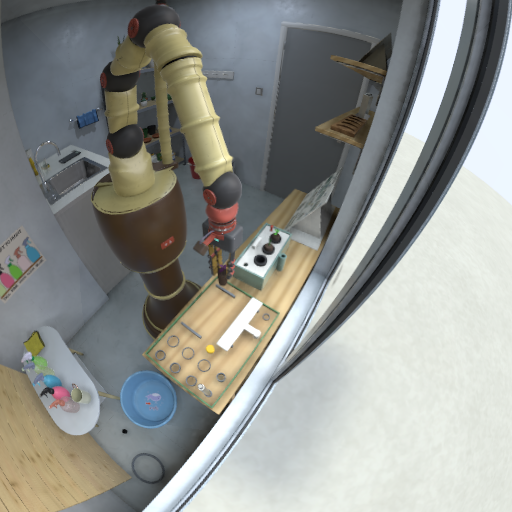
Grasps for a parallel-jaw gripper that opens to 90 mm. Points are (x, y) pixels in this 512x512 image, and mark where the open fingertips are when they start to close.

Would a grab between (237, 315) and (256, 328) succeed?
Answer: Yes

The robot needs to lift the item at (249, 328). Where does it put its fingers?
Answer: [[233, 313], [256, 323]]

